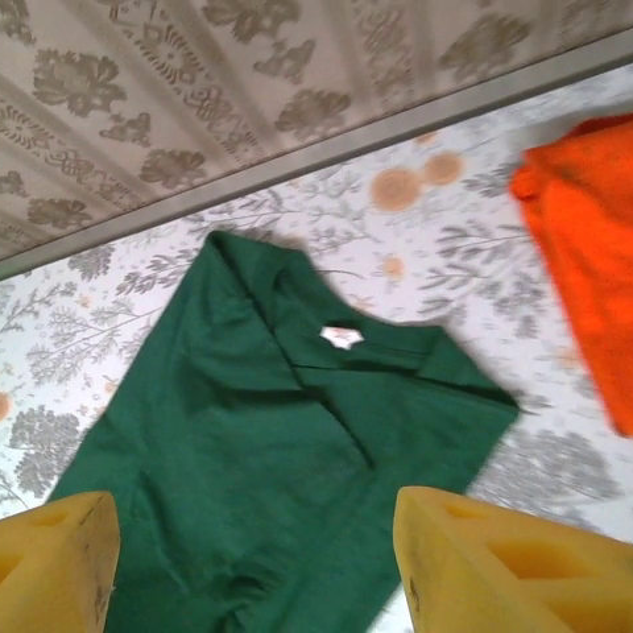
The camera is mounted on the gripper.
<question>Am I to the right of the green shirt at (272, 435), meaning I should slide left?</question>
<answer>No.</answer>
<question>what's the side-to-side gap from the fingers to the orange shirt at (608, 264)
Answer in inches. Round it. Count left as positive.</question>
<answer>-10</answer>
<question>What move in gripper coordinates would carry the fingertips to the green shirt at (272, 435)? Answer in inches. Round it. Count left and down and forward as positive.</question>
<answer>(-1, 8, 11)</answer>
